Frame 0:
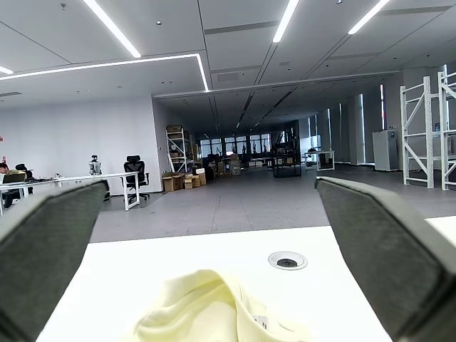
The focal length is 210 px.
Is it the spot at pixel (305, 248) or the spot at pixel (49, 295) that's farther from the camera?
The spot at pixel (305, 248).

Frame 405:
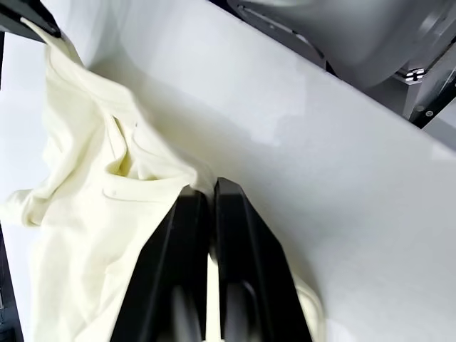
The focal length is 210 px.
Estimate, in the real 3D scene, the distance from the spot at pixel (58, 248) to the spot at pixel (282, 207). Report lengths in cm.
22.2 centimetres.

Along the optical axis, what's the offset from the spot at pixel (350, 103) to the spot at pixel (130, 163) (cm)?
6.9 centimetres.

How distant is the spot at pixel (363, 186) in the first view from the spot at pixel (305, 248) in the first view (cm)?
38.2 centimetres.

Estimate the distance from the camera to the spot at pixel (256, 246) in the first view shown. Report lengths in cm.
43.9 centimetres.

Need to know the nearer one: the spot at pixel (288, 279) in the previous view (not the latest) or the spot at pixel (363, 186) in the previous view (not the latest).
The spot at pixel (363, 186) in the previous view (not the latest).

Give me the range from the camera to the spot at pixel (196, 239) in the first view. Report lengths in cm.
50.2 centimetres.

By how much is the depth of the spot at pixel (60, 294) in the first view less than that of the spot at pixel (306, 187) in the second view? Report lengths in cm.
3.0 centimetres.

